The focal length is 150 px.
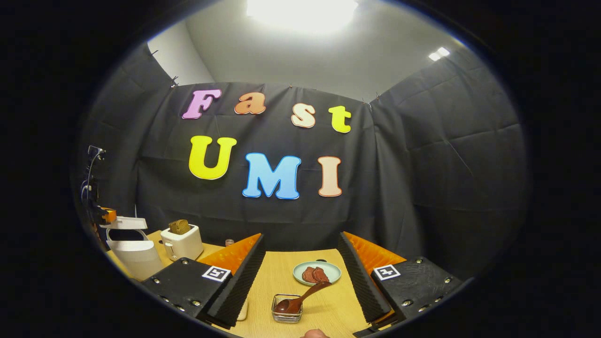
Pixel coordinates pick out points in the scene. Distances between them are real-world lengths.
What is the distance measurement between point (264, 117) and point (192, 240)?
3.136ft

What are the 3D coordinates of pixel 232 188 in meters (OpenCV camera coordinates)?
(-0.427, 0.116, 0.851)

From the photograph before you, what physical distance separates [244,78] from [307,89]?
1.926m

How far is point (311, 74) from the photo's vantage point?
2.029 m

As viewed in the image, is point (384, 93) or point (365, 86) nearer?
point (384, 93)

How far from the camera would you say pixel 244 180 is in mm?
874

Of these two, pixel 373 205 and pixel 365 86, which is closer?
pixel 373 205

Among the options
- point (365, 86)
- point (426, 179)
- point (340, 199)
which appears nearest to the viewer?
point (426, 179)

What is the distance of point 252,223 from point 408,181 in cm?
99.3

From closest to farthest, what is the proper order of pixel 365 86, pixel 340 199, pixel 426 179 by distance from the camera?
pixel 426 179 < pixel 340 199 < pixel 365 86

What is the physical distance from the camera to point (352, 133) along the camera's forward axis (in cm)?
109.1

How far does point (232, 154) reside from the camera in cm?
88.5

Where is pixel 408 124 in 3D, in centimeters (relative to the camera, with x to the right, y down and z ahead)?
(71.9, -35.7, 78.7)

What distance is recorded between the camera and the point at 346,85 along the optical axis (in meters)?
2.135

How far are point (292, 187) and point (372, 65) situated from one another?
7.536 ft

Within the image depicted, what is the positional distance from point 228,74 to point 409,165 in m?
3.121

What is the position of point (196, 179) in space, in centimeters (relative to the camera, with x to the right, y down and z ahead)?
(-67.7, 5.7, 80.3)

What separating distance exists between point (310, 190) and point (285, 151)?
1.060ft

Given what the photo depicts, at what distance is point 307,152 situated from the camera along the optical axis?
98.5 centimetres

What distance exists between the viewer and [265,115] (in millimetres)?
979

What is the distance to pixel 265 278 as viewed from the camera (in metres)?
0.453

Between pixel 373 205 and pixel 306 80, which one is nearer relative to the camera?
pixel 373 205

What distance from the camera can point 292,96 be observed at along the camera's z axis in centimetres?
106.2
